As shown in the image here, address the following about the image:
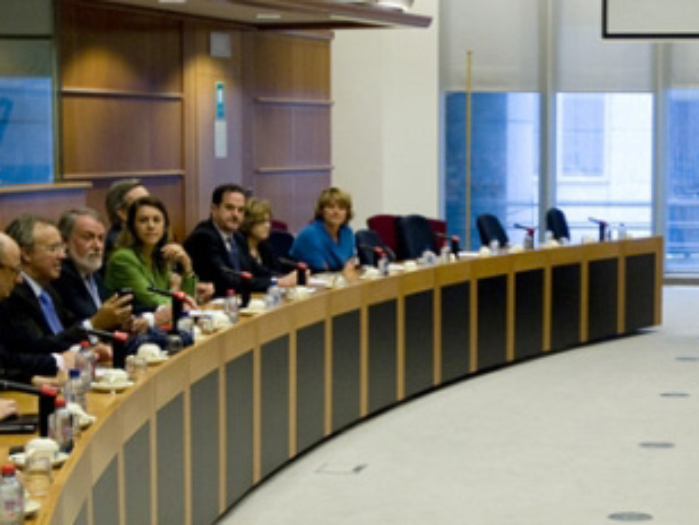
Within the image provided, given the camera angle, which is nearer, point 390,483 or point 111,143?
point 390,483

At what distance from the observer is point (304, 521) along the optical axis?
663 cm

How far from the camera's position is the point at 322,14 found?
11.7m

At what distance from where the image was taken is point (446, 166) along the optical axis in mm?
16051

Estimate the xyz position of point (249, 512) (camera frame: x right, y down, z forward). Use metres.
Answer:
(-0.41, 1.03, 6.79)

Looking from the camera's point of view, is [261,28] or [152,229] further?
[261,28]

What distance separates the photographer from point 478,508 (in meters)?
6.86

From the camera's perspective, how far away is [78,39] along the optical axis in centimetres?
1062

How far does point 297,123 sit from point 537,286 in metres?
3.28

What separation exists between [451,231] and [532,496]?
30.4 feet

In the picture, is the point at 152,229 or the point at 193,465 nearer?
the point at 193,465

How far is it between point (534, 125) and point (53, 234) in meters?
10.4

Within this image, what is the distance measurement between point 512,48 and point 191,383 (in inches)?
405

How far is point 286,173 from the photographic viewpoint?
13.4 m

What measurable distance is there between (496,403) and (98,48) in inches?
142

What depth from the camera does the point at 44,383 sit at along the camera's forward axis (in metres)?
5.17

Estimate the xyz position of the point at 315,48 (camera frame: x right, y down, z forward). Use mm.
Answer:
(-286, -1810, 13880)

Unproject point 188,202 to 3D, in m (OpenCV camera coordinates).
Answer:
(-1.16, -0.43, 11.89)

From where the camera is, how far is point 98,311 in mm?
6829

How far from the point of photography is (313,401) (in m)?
7.98

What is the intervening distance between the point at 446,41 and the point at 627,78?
1800mm

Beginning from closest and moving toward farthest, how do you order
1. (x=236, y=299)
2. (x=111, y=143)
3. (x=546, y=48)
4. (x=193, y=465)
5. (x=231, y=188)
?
(x=193, y=465), (x=236, y=299), (x=231, y=188), (x=111, y=143), (x=546, y=48)

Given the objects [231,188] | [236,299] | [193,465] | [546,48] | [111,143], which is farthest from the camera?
[546,48]
